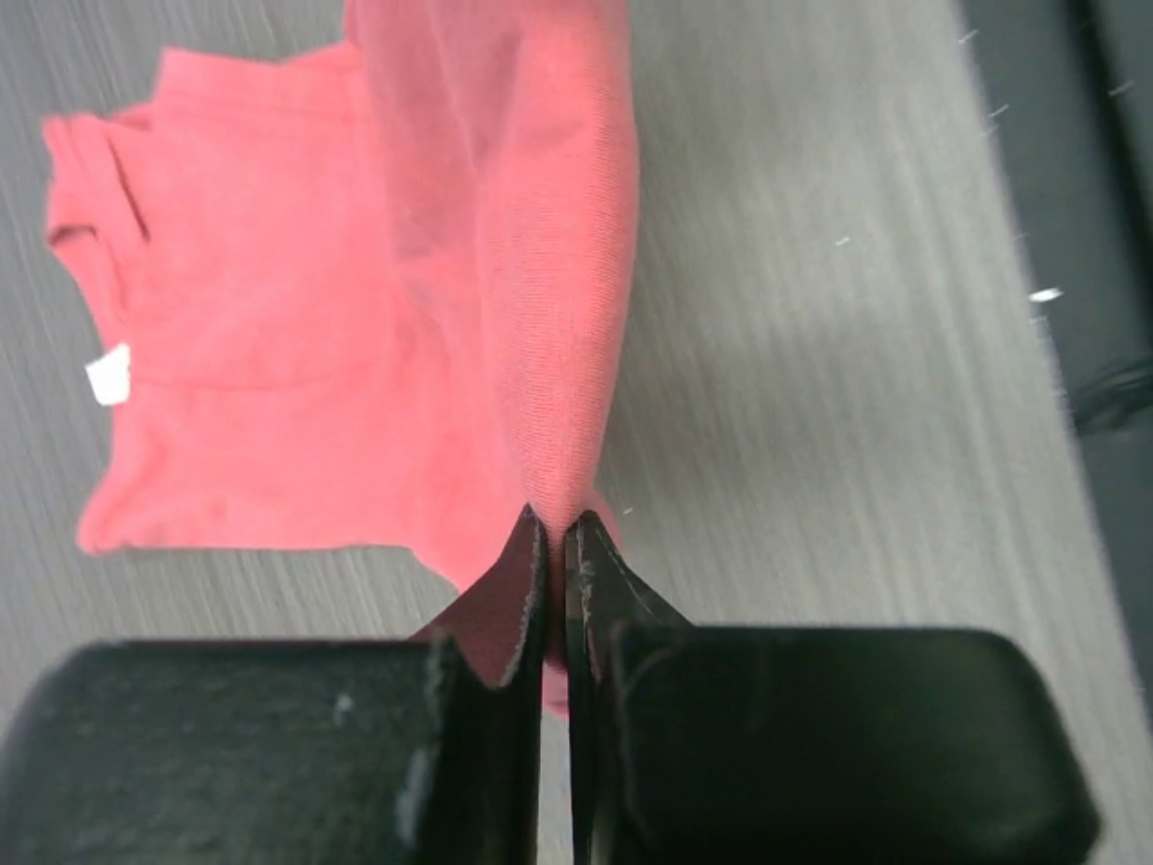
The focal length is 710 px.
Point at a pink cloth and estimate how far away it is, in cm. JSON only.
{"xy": [354, 256], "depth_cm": 33.9}
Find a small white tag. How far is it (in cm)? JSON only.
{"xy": [110, 370], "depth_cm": 39.4}
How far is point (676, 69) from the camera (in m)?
0.286
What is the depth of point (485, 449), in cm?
32.4
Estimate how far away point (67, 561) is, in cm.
44.4
